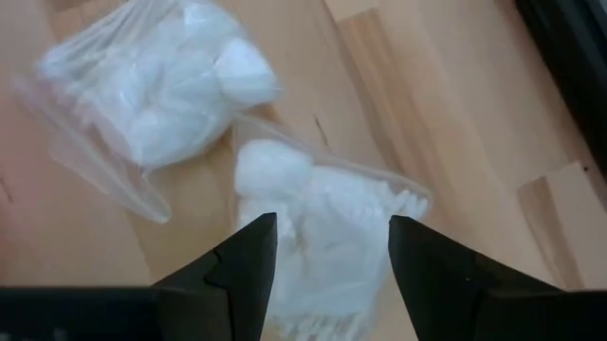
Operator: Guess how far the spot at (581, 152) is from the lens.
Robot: roughly 161 mm
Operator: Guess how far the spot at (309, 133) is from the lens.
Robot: roughly 154 mm
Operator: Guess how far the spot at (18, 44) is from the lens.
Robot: roughly 149 mm
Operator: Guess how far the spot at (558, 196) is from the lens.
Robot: roughly 158 mm
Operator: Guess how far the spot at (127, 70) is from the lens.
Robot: roughly 121 mm
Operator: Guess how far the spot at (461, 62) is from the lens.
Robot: roughly 162 mm
